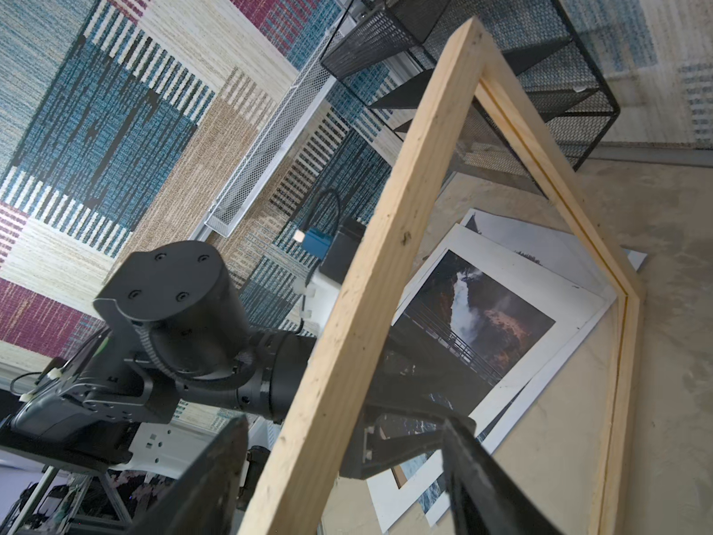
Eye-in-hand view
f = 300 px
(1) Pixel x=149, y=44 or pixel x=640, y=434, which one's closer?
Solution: pixel x=640, y=434
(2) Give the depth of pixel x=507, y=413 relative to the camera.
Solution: 37.9cm
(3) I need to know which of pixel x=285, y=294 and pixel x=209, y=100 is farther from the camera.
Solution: pixel x=285, y=294
